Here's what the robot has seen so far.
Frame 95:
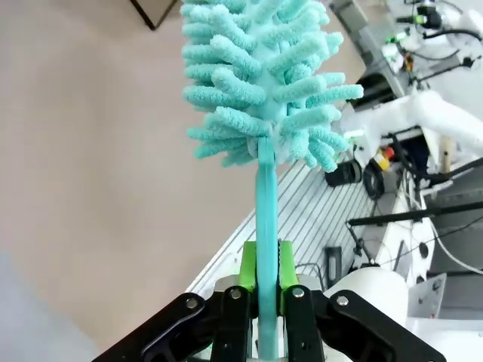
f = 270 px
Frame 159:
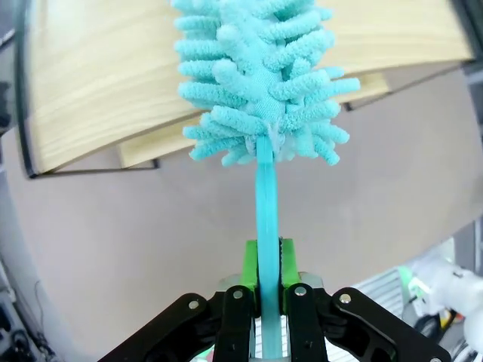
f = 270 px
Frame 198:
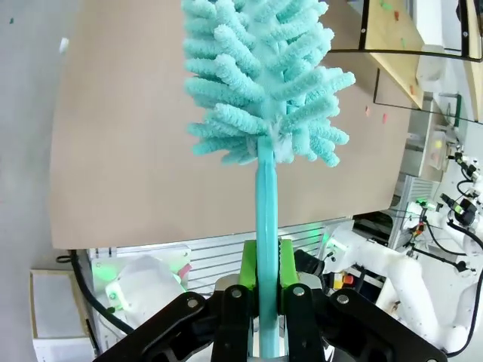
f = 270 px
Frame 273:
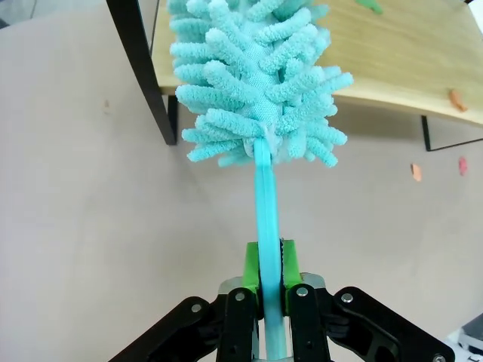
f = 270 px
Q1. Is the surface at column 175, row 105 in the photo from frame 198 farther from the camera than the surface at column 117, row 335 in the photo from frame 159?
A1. no

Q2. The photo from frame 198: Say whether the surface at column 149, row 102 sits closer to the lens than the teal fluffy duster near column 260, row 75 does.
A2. no

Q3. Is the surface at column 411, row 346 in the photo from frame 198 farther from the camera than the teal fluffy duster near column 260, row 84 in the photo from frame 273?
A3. no

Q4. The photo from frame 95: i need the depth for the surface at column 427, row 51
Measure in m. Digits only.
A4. 1.857

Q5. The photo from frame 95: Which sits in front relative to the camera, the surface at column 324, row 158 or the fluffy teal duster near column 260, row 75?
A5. fluffy teal duster near column 260, row 75

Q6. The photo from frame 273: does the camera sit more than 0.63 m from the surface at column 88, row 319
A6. no

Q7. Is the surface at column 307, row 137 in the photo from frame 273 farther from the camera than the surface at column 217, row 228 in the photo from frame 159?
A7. no

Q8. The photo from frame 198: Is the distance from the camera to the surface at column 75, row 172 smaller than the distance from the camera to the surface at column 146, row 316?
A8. yes

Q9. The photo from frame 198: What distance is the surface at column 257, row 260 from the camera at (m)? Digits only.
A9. 0.116

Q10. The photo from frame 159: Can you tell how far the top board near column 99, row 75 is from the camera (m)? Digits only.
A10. 0.165

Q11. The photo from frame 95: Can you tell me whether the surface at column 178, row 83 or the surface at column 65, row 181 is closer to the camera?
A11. surface at column 65, row 181

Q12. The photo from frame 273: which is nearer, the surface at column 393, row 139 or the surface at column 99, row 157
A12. surface at column 99, row 157

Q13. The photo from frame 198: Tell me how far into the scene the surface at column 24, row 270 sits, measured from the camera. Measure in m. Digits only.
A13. 0.969

